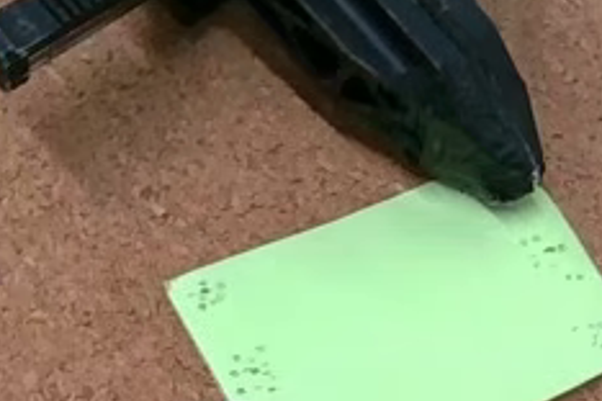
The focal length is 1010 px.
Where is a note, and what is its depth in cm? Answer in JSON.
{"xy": [405, 338], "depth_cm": 18.7}
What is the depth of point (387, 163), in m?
0.204
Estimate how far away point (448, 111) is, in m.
0.187
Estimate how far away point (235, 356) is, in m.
0.184
